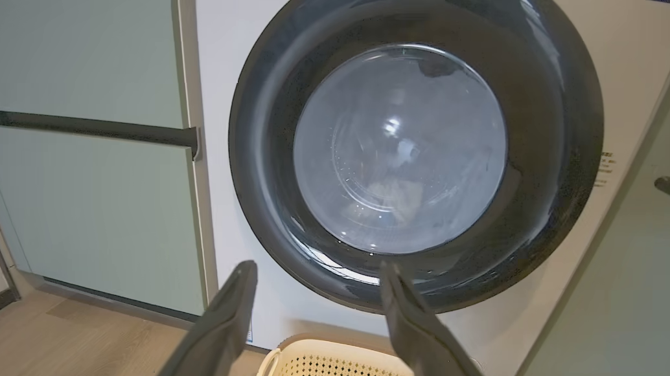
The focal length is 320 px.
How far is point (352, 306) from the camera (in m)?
0.535
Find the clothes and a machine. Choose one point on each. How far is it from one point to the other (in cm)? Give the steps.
Clothes: at (392, 197), depth ≈ 49.3 cm
Machine: at (317, 266), depth ≈ 53.0 cm
Difference across the image ≈ 16.2 cm
Depth difference = 53.0 - 49.3 = 3.7 cm
Total distance = sqrt(difference across the image^2 + depth difference^2) = sqrt(16.2^2 + 3.7^2) = 16.6 cm
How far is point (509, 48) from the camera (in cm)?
33.8
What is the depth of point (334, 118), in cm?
46.3
